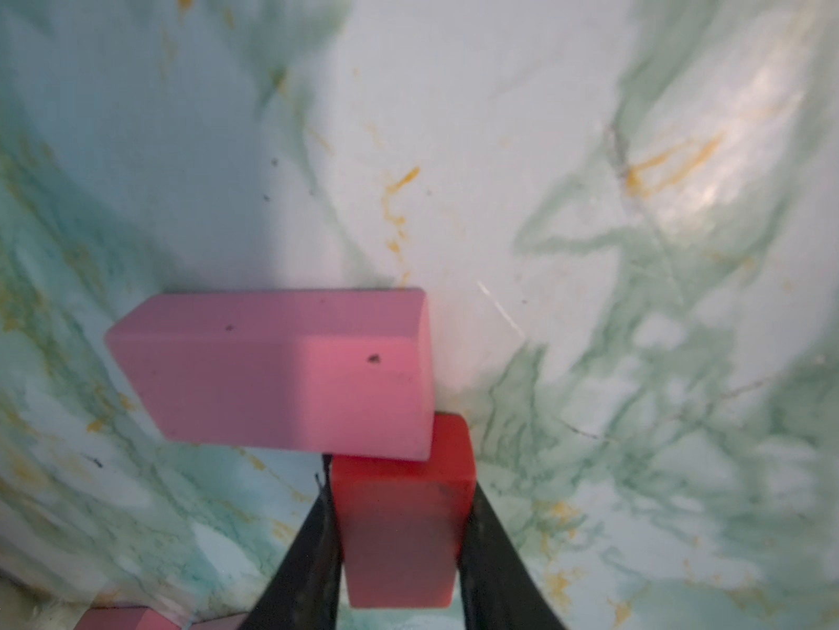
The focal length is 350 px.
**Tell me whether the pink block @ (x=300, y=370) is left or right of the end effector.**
Should be left.

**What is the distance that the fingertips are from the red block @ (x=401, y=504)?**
Around 2.4 cm, I'd say.

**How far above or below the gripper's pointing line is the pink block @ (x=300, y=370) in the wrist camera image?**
Target offset 5.0 cm up.

